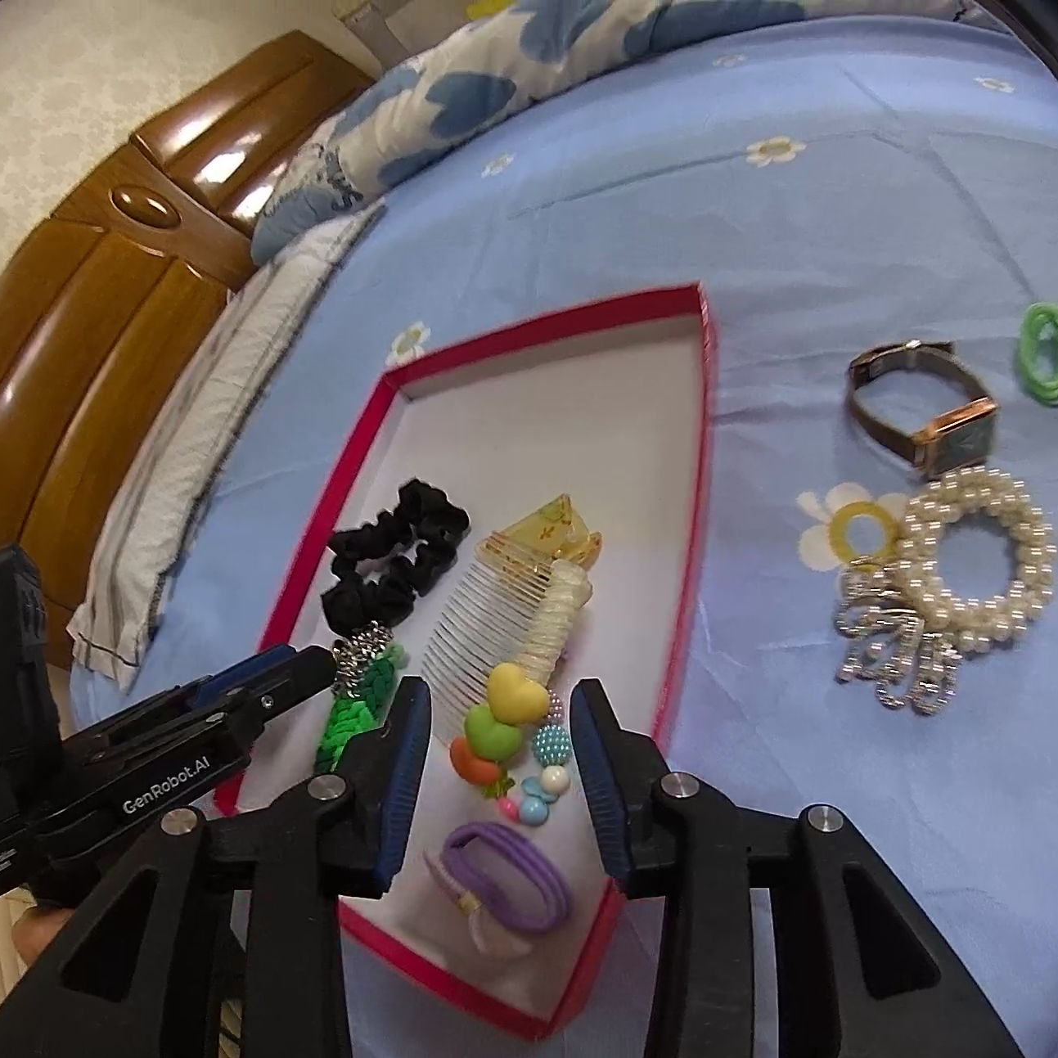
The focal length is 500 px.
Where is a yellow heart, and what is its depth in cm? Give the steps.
Pixel: (519, 700)
Edges: (517, 665), (517, 724)
Size in pixels = 724 − 665 = 59 px
Real size ≈ 1.8 cm
Distance = focal length × real size / size in pixels = 500 × 1.8 / 59 = 15.3 cm
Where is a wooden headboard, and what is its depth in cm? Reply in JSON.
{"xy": [151, 297], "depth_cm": 72.1}
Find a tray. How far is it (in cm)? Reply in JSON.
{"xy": [587, 400], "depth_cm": 22.7}
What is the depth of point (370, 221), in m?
0.615
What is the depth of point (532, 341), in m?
0.254
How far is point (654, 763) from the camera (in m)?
0.084
